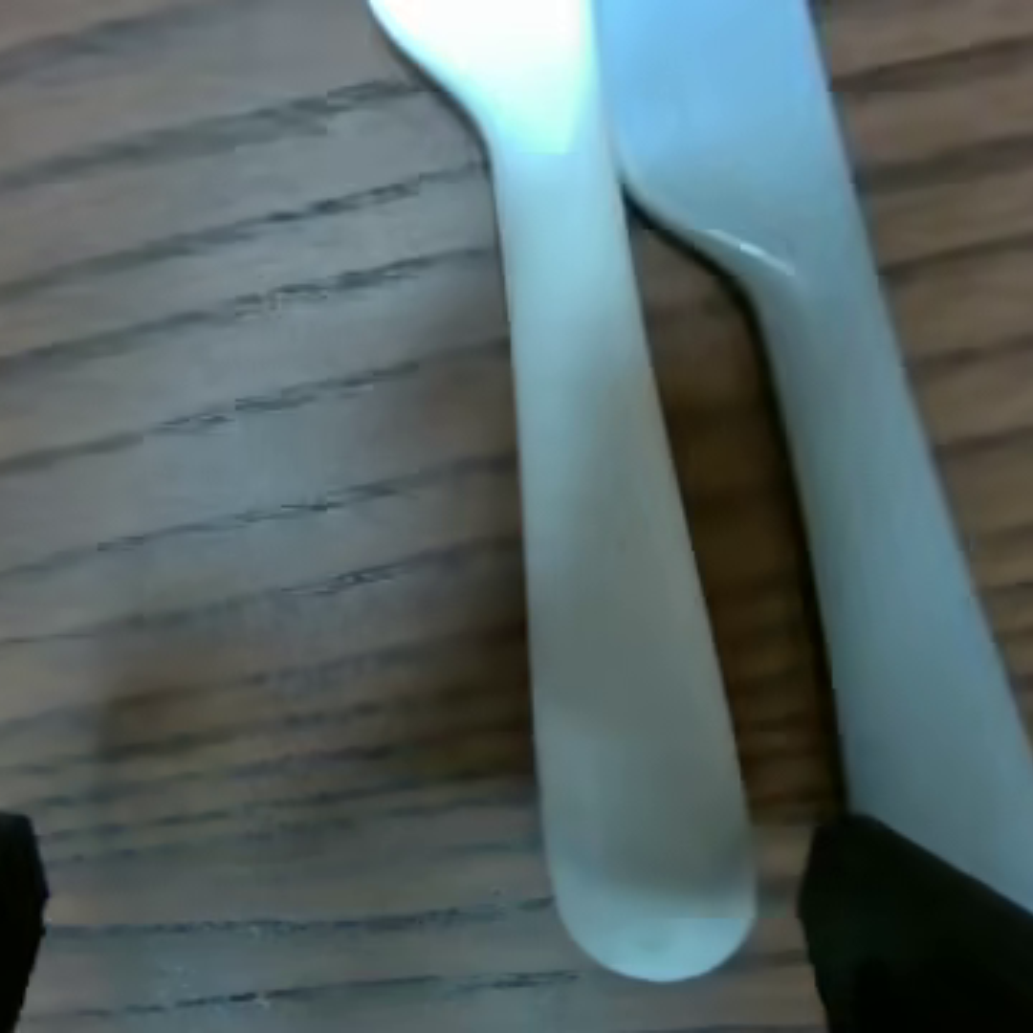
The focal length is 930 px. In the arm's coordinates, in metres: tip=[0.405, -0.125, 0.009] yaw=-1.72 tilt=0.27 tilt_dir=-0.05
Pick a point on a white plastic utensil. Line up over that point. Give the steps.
White plastic utensil: pixel (652, 862)
Going straight down, the gripper lands at: (413, 790)
Offset right in the image ≈ 0.028 m
Offset up in the image ≈ -0.007 m
Image right, in the arm's axes = (cos(yaw), sin(yaw)) = (cos(-1.72), sin(-1.72)) = (-0.149, -0.989)
Image up, in the arm's axes = (-sin(yaw), cos(yaw)) = (0.989, -0.149)
Move = offset right · image right + offset up · image up = 0.028 · (-0.149, -0.989) + (-0.007) · (0.989, -0.149) = (-0.011, -0.027) m
Target = tip + move = (0.405, -0.125) + (-0.011, -0.027) = (0.394, -0.152) m
Length of the move = √((-0.011)² + (-0.027)²) = 0.029 m
Lined up to begin with (within 0.02 m)? 0.029 ≥ 0.02, so no
